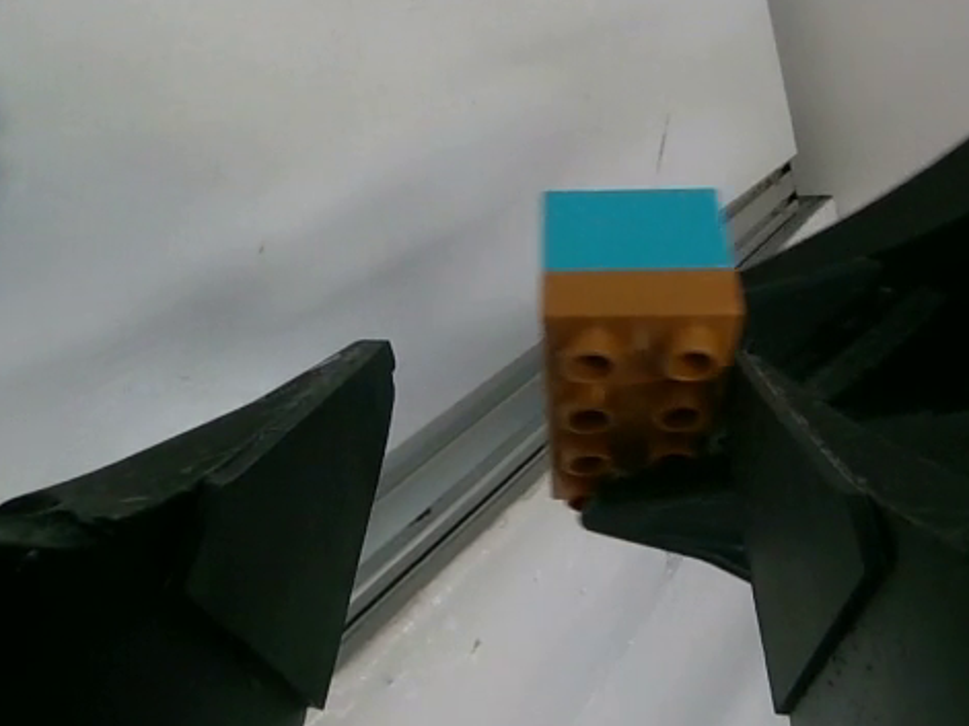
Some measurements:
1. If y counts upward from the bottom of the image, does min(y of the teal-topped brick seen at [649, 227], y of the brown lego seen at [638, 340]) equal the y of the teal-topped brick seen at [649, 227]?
No.
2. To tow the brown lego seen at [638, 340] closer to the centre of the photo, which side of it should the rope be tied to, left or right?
Left.
